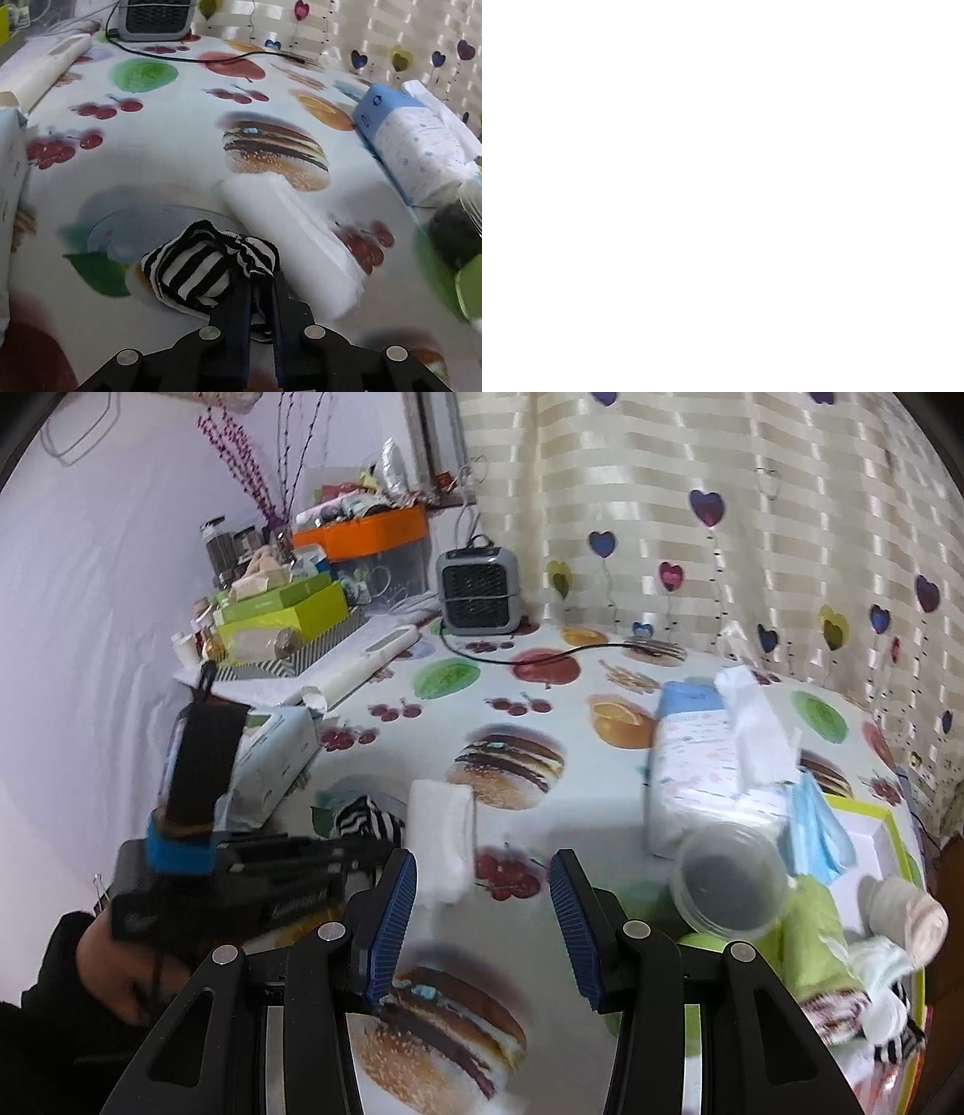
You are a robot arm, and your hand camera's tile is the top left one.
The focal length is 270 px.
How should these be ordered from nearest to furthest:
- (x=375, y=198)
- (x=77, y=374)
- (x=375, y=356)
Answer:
1. (x=375, y=356)
2. (x=77, y=374)
3. (x=375, y=198)

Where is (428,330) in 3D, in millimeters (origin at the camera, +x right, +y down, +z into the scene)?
(133, 95, 136)

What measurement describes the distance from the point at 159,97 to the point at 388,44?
60.6 centimetres

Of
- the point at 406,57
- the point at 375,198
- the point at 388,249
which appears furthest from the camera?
the point at 406,57

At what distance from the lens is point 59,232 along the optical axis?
0.424 feet

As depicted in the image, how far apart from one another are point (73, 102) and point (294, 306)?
0.837 ft

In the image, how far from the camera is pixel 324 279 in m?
0.13

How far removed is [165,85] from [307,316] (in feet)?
0.85

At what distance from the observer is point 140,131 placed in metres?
0.20

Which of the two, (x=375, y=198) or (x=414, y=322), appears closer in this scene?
(x=414, y=322)

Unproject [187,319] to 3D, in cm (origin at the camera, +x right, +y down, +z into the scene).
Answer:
(-2.7, 6.0, 11.8)

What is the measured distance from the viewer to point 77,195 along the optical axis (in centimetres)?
14.8

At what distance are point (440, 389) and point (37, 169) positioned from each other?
0.788ft

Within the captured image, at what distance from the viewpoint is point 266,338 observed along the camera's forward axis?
11.2 centimetres

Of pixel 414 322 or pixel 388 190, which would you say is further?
pixel 388 190

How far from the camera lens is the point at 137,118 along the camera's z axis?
0.689 feet

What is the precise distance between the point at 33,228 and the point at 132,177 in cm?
7.6

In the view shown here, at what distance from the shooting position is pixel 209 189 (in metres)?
0.18

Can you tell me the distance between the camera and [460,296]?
0.15m

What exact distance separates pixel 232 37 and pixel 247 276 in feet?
1.76

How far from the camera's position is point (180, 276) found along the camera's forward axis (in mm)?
110

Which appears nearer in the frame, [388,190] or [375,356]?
[375,356]

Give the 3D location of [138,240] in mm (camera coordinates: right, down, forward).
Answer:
(-58, 25, 140)
